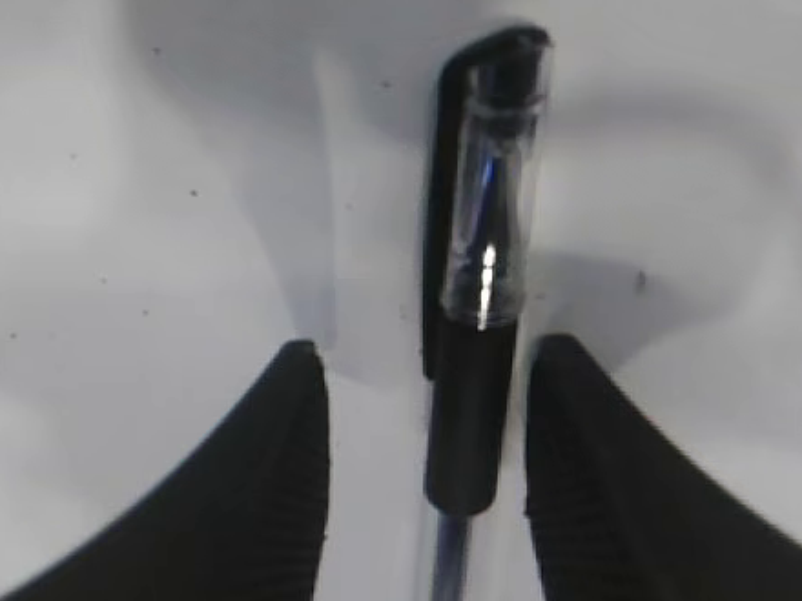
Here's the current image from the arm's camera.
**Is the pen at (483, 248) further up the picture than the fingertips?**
yes

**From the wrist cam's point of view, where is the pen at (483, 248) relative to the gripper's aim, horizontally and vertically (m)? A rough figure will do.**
right 0.01 m; up 0.02 m

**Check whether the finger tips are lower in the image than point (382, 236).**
yes

